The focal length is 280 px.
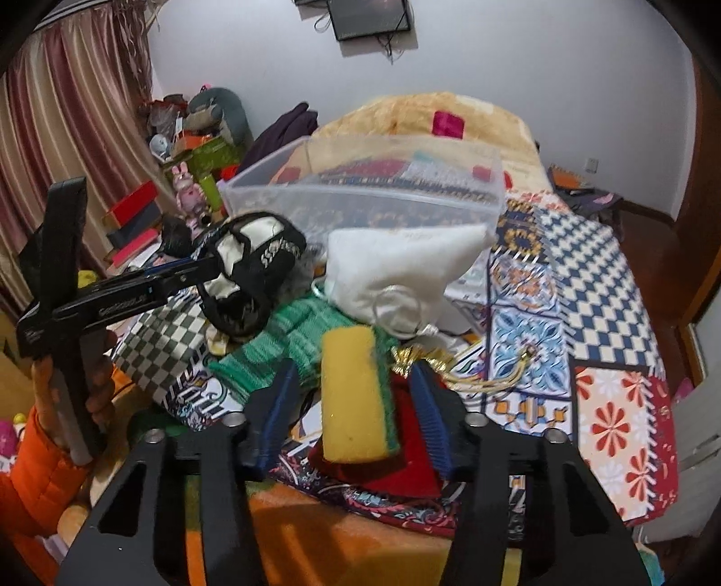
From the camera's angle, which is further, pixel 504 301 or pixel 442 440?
pixel 504 301

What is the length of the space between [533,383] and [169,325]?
0.310 metres

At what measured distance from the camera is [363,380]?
116 mm

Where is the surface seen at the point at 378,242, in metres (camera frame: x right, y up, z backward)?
(0.016, 0.034, -0.164)

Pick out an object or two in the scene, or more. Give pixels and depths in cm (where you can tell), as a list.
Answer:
- white pillow (405, 266): 14.7 cm
- green knit cloth (280, 352)

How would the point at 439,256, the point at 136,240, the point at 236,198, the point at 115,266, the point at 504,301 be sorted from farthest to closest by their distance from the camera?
the point at 136,240 > the point at 115,266 > the point at 236,198 > the point at 504,301 > the point at 439,256

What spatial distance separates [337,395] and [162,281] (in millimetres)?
128

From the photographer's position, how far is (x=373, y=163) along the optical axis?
1.105ft

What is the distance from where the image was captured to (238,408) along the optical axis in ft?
0.540

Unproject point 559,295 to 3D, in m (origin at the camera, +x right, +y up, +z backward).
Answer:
(0.177, 0.003, -0.191)

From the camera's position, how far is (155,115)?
51.51 inches

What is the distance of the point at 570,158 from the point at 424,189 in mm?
1552

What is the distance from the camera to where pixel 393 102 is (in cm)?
65.2

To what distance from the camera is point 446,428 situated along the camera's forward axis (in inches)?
2.89

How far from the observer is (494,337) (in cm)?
17.4

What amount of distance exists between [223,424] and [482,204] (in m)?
0.182

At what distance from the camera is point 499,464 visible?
0.055 meters

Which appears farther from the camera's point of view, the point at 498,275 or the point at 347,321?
the point at 498,275
